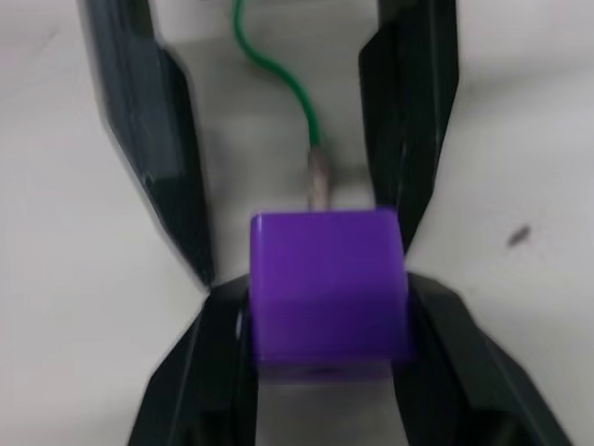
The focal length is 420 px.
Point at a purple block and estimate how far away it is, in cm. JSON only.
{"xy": [328, 274], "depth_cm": 7.4}
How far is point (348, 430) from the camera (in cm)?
8.6
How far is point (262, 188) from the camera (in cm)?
11.0
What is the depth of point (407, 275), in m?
0.08
